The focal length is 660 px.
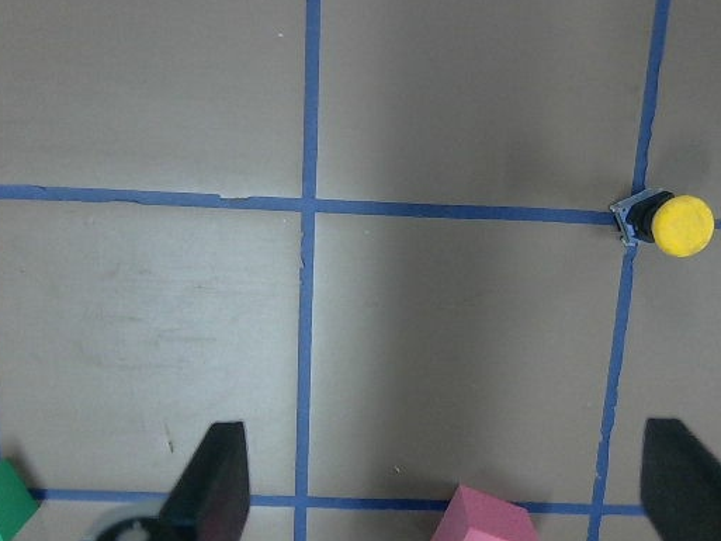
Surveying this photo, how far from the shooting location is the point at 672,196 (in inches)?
17.08

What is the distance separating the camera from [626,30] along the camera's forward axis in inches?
17.39

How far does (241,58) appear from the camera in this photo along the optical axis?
453 mm

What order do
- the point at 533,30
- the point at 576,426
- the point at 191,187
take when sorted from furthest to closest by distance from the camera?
the point at 576,426, the point at 191,187, the point at 533,30

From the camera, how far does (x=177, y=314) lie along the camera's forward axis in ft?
1.622

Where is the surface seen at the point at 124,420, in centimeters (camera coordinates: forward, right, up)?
(51.4, -18.1, -11.5)

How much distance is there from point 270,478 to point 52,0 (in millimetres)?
376

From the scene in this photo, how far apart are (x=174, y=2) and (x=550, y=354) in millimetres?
366

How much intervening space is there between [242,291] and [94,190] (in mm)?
125

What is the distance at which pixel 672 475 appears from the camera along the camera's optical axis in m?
0.124

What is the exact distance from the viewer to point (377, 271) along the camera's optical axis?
48.4 centimetres

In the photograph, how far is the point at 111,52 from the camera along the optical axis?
455 mm

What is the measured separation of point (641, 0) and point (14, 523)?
23.19 inches

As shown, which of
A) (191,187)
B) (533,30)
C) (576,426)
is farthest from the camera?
(576,426)

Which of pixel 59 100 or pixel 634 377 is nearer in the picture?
pixel 59 100

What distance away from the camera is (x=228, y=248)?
0.482m

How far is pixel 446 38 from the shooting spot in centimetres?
44.6

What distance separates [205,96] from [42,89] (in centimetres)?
11.1

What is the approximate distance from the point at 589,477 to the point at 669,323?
0.138 metres

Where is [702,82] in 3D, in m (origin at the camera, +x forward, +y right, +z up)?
(0.448, 0.239, 0.132)

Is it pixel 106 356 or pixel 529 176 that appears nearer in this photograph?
pixel 529 176

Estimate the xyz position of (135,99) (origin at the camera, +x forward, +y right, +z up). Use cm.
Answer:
(46.1, -15.4, 11.8)

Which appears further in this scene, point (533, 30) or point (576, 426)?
point (576, 426)
